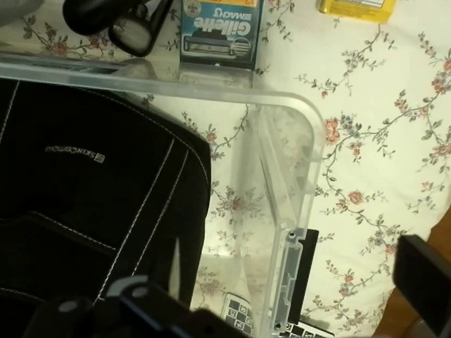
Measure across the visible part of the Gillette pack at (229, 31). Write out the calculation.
Physical span ≈ 9.2 cm
Edge pixels: (180, 26), (256, 35)
Span in the image = √((256 − 180)² + (35 − 26)²) = 77 px
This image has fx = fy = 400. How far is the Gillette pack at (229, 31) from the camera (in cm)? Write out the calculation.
Depth = focal length × physical span / span in the image = 400 × 9.2 / 77 = 47.8 cm
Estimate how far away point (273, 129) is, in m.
0.447
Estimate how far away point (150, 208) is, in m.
0.464
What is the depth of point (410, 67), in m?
0.516
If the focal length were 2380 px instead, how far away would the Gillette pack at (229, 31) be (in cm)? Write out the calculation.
Depth = focal length × physical span / span in the image = 2380 × 9.2 / 77 = 284.4 cm
